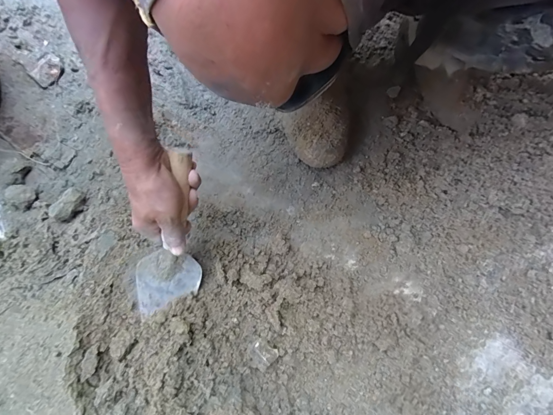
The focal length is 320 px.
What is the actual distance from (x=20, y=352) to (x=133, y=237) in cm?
19.6

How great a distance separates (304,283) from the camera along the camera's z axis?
0.484 m

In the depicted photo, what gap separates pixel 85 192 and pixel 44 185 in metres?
0.075

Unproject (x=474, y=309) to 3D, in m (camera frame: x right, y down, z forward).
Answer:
(0.301, 0.154, 0.467)

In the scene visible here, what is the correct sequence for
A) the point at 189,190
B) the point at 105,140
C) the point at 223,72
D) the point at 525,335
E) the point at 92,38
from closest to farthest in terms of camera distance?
the point at 223,72, the point at 92,38, the point at 189,190, the point at 525,335, the point at 105,140

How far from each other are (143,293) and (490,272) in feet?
1.696

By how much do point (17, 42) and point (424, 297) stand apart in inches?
33.26

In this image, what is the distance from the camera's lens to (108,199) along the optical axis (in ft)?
1.645

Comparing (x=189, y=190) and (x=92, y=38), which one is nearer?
(x=92, y=38)

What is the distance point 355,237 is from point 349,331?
5.68 inches

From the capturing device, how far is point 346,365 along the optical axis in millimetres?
471

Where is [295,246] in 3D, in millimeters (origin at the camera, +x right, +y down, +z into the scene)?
(32, 63, 511)

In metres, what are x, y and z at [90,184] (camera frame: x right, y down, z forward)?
(-0.292, -0.037, 0.510)

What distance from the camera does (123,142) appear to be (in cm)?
33.0

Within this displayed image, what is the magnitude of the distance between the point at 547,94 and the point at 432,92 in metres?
0.164

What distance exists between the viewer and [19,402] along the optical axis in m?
0.398

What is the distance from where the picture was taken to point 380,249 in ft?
1.656

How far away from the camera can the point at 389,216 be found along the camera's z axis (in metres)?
0.516

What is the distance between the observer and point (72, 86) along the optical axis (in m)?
0.575

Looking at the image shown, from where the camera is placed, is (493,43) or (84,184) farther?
(84,184)

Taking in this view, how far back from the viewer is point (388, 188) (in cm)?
51.4

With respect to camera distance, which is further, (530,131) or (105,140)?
(105,140)

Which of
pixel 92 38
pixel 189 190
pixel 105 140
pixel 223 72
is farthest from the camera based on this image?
pixel 105 140
